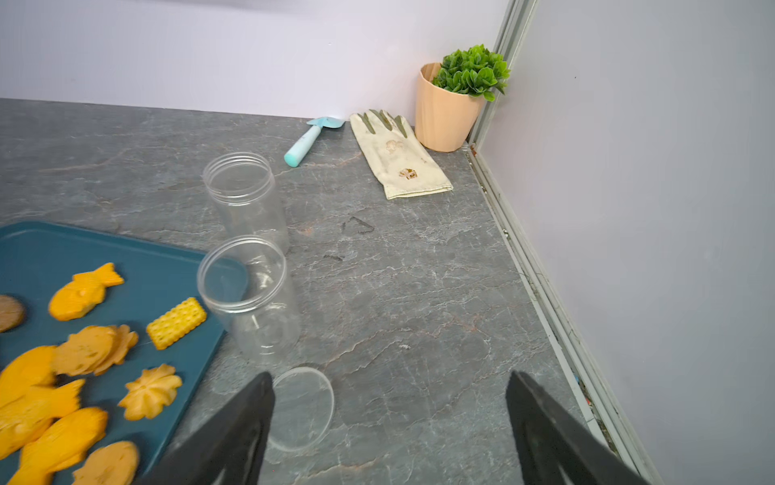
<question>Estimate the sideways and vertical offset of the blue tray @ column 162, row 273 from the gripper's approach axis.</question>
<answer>28.0 centimeters to the left / 9.9 centimeters down</answer>
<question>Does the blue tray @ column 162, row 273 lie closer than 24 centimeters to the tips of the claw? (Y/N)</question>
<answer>N</answer>
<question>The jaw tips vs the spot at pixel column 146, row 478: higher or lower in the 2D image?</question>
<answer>higher</answer>
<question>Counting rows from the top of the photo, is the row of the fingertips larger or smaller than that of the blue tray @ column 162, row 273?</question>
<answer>larger</answer>
